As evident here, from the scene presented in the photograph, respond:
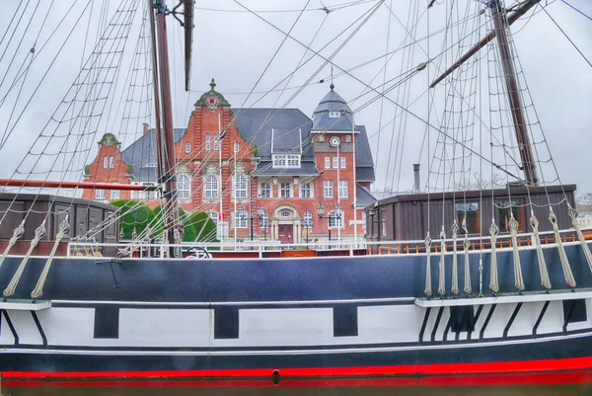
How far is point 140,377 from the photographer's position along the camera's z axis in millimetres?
6789

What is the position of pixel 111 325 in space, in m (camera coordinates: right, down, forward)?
(-2.94, 2.03, 6.75)

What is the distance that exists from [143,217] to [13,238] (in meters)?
17.3

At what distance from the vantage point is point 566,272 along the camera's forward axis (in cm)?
636

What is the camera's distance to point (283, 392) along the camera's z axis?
683 cm

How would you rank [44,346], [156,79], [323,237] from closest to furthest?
[44,346] → [156,79] → [323,237]

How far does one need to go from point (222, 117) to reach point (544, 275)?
28081mm

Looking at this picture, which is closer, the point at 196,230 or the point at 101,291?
the point at 101,291

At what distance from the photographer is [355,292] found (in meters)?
6.83

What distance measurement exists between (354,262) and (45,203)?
5377 millimetres

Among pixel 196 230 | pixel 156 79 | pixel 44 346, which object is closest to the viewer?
pixel 44 346

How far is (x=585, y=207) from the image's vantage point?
20.2m

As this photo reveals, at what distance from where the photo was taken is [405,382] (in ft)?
22.4

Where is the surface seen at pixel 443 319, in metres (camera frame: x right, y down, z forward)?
(2.36, 1.94, 6.77)

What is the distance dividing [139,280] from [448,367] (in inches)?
203

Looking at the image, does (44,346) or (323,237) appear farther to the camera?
(323,237)

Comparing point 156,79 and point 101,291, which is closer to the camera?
point 101,291

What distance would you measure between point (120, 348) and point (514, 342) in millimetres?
6275

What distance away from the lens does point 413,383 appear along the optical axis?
269 inches

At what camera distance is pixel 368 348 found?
22.3ft

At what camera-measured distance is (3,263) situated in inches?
269

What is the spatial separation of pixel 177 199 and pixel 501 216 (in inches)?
243

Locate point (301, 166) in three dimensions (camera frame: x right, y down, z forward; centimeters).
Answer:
(42, -245, 3275)
